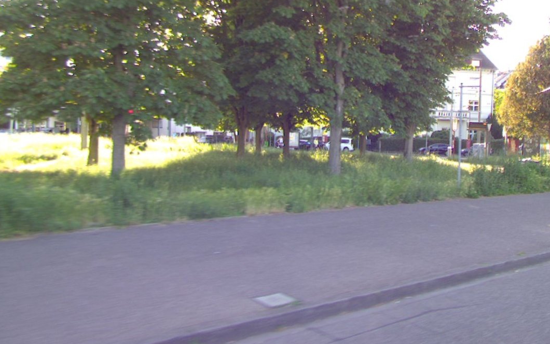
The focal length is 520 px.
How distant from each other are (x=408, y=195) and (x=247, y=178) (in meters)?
5.59

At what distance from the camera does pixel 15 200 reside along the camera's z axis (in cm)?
739

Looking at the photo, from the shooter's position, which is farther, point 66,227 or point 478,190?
point 478,190

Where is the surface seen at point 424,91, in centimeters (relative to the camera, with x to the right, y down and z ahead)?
(671, -346, 2247)

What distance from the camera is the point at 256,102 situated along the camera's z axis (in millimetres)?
23587

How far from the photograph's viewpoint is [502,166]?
14.8 meters

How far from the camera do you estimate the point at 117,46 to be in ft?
47.9

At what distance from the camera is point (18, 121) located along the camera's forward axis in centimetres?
1420

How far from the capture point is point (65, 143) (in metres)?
39.1

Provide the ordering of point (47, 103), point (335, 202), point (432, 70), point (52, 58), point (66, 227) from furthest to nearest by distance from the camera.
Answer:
point (432, 70)
point (52, 58)
point (47, 103)
point (335, 202)
point (66, 227)

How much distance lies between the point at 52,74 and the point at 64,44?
1.34 m

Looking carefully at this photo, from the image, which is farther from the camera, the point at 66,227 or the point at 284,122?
the point at 284,122

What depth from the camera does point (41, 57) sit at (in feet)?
50.2

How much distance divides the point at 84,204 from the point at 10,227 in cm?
111

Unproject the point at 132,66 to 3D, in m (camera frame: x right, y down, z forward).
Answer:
(-3.90, -2.82, 14.61)

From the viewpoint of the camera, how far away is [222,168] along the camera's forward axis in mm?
18948

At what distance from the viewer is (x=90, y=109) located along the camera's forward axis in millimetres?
13878

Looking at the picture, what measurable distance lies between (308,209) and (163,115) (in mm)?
6225

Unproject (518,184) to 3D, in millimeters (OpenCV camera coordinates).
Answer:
(7336, 383, 14894)

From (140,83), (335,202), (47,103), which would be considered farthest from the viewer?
(140,83)

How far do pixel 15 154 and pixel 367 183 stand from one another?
2077 cm

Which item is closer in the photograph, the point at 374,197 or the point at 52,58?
the point at 374,197

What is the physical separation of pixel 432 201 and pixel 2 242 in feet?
28.3
